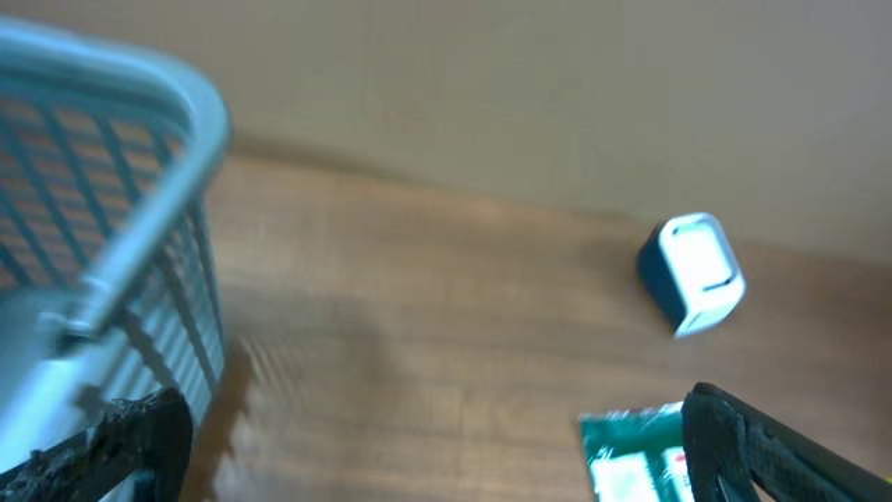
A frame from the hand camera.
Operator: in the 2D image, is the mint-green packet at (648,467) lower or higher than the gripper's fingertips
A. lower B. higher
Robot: A
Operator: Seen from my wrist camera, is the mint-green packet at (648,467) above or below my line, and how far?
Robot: Down: 0.3 inches
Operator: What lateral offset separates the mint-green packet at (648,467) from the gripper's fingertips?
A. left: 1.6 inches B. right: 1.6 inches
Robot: B
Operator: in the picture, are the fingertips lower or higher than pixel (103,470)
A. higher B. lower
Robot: A
